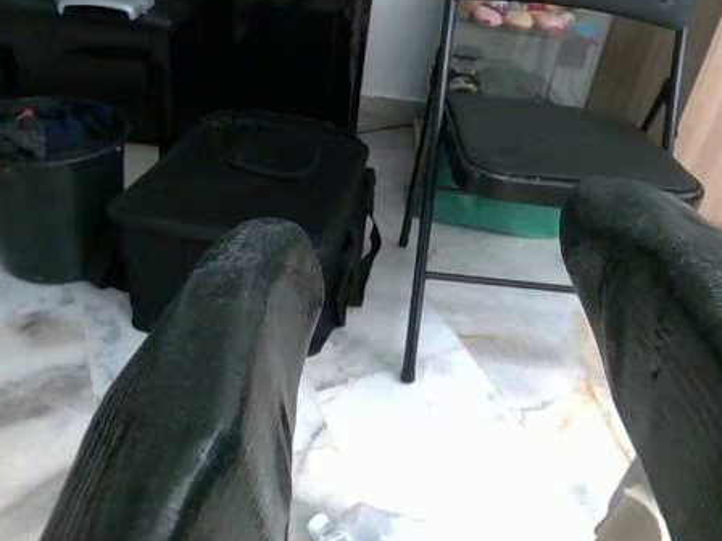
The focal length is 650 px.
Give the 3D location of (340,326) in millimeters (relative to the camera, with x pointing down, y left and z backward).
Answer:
(97, 34, -1156)

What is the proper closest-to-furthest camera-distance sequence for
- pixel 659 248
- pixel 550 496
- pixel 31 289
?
pixel 659 248
pixel 550 496
pixel 31 289

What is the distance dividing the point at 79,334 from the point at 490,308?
74.3 centimetres

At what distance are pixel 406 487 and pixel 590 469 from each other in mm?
291

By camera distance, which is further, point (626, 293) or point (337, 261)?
point (337, 261)

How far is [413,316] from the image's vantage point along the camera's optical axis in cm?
105.7

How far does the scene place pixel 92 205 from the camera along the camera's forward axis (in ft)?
3.617

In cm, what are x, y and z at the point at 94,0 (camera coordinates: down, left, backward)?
(-45.5, 44.8, -106.8)

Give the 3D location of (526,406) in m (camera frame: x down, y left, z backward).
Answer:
(0.223, -0.274, -1.068)

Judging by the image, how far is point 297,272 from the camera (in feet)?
0.295

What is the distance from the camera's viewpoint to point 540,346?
3.899ft

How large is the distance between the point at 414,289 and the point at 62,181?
59.5 cm

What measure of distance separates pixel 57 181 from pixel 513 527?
0.867m

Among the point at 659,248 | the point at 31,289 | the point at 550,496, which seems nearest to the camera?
the point at 659,248

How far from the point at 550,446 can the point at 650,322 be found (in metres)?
1.011

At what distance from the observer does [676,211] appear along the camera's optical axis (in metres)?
0.078

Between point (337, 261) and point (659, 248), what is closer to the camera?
point (659, 248)

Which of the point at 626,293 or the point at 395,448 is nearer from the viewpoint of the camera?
the point at 626,293

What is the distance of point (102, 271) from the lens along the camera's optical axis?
115.8cm

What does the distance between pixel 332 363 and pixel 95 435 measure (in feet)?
3.396

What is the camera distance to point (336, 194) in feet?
3.591

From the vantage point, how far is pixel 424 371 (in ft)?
3.624

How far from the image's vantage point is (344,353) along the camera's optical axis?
1116 millimetres
